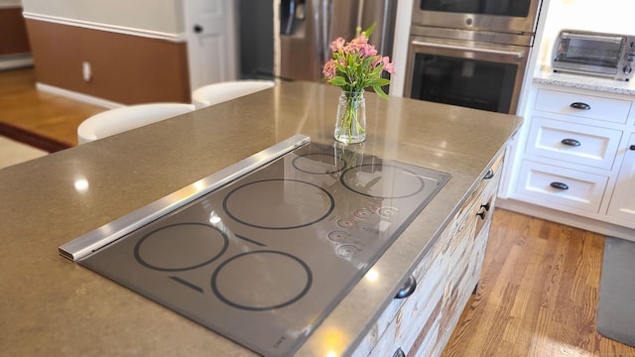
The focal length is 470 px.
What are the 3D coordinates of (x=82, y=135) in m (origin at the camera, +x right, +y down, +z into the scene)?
(-0.75, -0.14, 1.50)

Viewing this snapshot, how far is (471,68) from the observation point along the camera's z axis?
2783 mm

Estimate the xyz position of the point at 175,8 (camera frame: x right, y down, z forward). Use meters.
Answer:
(-1.19, -1.42, 3.92)

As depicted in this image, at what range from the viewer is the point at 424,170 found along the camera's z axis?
1315 mm

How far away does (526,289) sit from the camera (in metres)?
2.28

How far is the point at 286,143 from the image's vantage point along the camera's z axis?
1.47m

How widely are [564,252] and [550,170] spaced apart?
500 millimetres

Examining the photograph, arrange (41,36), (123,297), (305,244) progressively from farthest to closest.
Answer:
(41,36) → (305,244) → (123,297)

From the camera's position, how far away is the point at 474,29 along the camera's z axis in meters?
2.69

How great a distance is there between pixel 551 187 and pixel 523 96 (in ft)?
1.94

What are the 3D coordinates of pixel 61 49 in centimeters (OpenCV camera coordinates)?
(-269, -136, 493)

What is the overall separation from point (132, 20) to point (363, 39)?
11.7 ft

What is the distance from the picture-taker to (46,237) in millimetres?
927

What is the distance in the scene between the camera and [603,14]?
2.80 metres

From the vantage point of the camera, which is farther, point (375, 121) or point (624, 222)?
point (624, 222)

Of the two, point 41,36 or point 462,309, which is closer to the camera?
point 462,309

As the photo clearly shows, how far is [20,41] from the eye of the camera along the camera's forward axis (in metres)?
6.38

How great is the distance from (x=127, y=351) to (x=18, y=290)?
0.85ft

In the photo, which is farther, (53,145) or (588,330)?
(53,145)

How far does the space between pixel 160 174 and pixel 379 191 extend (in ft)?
1.88

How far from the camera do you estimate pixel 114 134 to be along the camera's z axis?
1.58m

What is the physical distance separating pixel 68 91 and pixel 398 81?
3829 millimetres

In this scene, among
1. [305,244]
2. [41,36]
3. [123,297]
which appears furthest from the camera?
[41,36]
